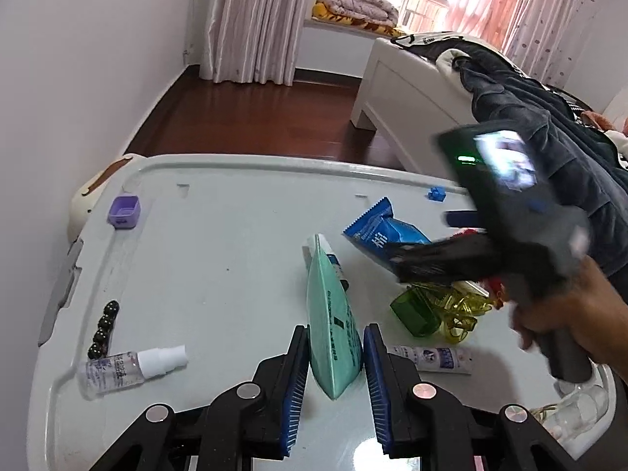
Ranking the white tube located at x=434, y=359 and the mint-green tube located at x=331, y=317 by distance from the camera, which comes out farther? The white tube.
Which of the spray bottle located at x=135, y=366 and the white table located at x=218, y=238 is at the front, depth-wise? The spray bottle.
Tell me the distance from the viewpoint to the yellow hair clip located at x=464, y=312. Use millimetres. 279mm.
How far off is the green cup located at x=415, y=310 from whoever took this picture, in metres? 0.268m.
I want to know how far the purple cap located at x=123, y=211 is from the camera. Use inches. 10.0in.
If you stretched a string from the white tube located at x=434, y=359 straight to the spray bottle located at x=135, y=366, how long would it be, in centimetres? 24.4cm.
